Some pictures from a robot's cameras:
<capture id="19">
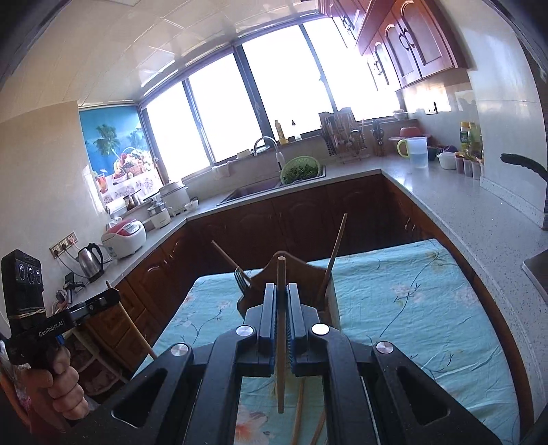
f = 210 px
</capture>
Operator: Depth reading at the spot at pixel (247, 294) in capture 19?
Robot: 0.34 meters
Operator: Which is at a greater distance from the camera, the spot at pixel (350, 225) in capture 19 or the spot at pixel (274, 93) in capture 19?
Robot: The spot at pixel (274, 93) in capture 19
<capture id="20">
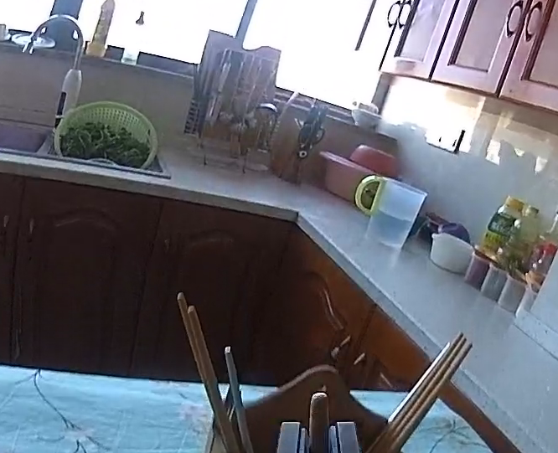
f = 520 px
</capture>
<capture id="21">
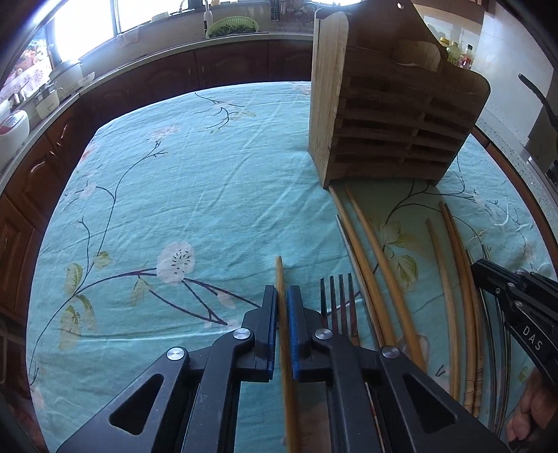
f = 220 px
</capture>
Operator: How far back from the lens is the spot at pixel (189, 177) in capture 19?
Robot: 2.02 meters
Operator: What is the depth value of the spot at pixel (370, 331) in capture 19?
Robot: 0.33 meters
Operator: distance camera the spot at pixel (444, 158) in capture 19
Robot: 0.76 meters
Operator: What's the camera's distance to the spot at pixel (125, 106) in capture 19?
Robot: 1.56 meters
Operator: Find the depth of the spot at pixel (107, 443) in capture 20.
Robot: 0.45 meters
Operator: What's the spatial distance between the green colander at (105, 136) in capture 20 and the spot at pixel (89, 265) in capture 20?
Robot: 0.39 meters
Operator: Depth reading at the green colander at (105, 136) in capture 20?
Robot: 1.42 meters
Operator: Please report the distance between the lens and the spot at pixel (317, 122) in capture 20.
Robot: 1.72 meters
